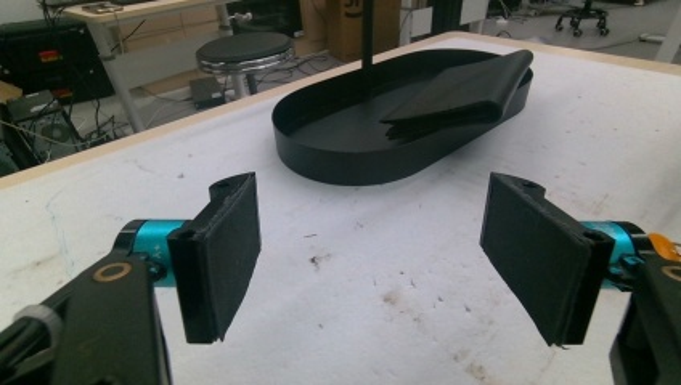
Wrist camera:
Tell me which of pixel (201, 81) and the black oval tray located at (322, 151) sits nearer to the lens.
A. the black oval tray located at (322, 151)
B. pixel (201, 81)
=> A
depth from camera for pixel (453, 300)
A. 7.1in
B. 13.1in
C. 3.9in
D. 2.1in
=> A
Is pixel (424, 148) more distant from the camera than 20in?
A. No
B. Yes
=> A
Range to pixel (278, 76)?
A. 94.7in
B. 197.6in
C. 285.4in
D. 136.8in
=> A
From the camera's viewpoint, is pixel (633, 63) closer in than pixel (403, 125)?
A. No
B. Yes
=> A
